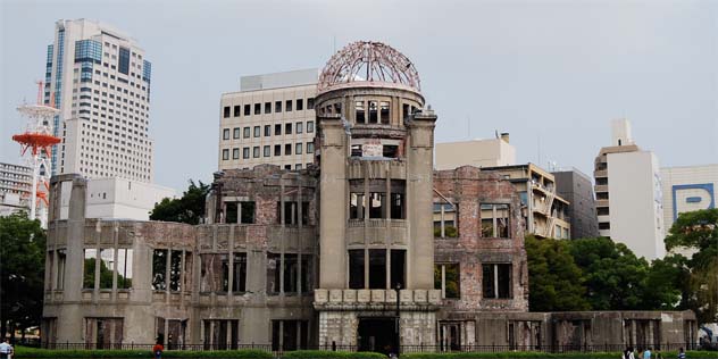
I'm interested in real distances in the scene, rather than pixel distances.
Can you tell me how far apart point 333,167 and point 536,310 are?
30563 millimetres

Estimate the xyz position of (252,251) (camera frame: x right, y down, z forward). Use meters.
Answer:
(-7.10, 4.82, 58.47)

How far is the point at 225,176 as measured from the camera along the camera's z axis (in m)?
61.2

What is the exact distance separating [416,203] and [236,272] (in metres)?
13.8

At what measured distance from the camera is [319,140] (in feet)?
196

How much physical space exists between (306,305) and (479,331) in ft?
38.3

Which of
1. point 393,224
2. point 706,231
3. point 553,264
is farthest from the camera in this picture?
point 553,264

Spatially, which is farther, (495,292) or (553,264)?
(553,264)

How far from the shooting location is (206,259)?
58.9m

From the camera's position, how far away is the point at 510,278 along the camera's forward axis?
6112cm

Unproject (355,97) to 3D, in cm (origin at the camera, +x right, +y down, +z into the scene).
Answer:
(-29, -599, 6356)

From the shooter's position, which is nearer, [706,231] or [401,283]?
[401,283]

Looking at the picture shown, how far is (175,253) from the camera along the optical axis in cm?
6606

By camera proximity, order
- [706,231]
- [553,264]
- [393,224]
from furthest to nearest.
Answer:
[553,264] > [706,231] > [393,224]

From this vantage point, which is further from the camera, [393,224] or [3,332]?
[3,332]

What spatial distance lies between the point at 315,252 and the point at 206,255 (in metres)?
7.34

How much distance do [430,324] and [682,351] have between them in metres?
14.4

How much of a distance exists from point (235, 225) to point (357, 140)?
11.3m

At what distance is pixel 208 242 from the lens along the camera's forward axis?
5859 centimetres

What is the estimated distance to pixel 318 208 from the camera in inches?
2292

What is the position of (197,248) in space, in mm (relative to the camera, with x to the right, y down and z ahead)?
(-10861, 4611, 58656)

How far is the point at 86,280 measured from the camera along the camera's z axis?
2648 inches

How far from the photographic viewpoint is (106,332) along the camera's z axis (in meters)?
54.6
